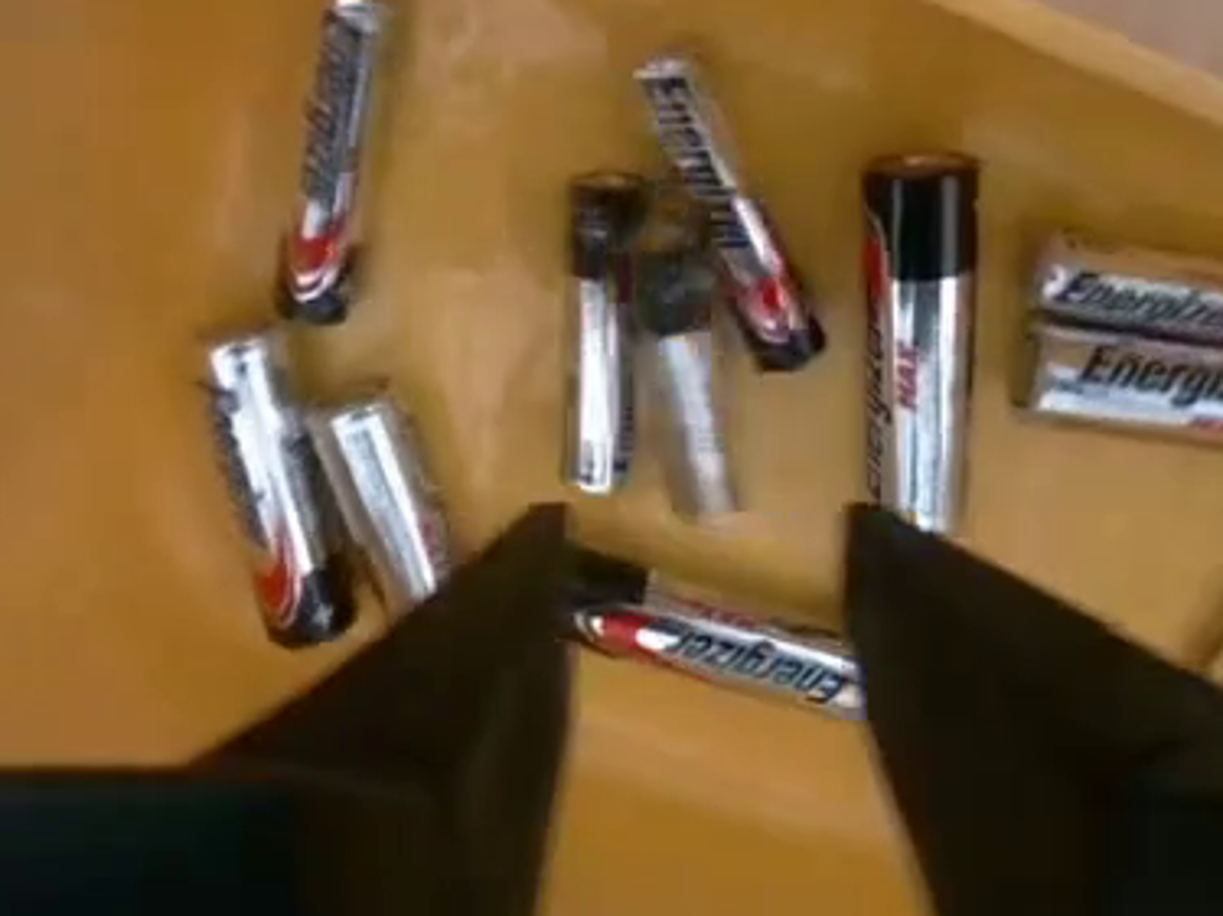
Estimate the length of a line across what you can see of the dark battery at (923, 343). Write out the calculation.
True span ≈ 1.2 cm
Edges: (869, 343), (970, 343)
Span in the image = 970 − 869 = 101 px
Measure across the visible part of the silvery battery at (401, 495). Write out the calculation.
True span ≈ 1.2 cm
Edges: (348, 519), (432, 483)
Span in the image = √((432 − 348)² + (519 − 483)²) = 91 px
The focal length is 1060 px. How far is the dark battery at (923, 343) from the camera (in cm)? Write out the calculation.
Depth = focal length × true span ÷ span in the image = 1060 × 1.2 ÷ 101 = 12.6 cm
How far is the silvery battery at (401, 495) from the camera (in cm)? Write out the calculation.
Depth = focal length × true span ÷ span in the image = 1060 × 1.2 ÷ 91 = 14.0 cm
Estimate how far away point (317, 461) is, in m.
0.14
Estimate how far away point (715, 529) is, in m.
0.15
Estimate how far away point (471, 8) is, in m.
0.12
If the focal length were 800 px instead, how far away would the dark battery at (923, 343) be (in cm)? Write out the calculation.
Depth = focal length × true span ÷ span in the image = 800 × 1.2 ÷ 101 = 9.5 cm
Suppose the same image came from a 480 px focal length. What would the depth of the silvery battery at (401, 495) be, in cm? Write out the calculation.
Depth = focal length × true span ÷ span in the image = 480 × 1.2 ÷ 91 = 6.3 cm
